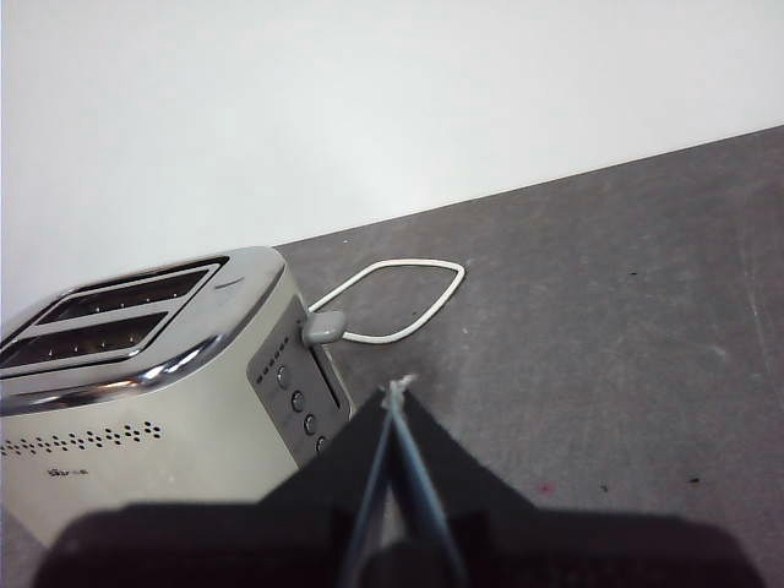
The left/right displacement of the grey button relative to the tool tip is 53 mm left.
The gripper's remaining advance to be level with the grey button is 220 mm.
